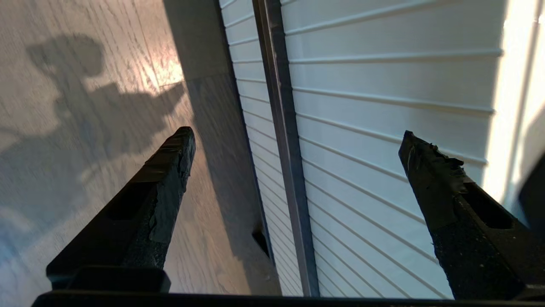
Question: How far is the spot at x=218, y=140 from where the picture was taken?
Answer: 0.492 m

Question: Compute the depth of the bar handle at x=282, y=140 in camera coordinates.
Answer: 0.251 m

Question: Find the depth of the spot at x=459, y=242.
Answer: 0.082 m

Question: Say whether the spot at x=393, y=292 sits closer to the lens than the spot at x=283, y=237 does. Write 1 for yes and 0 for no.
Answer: 1

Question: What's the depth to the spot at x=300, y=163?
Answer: 0.255 m

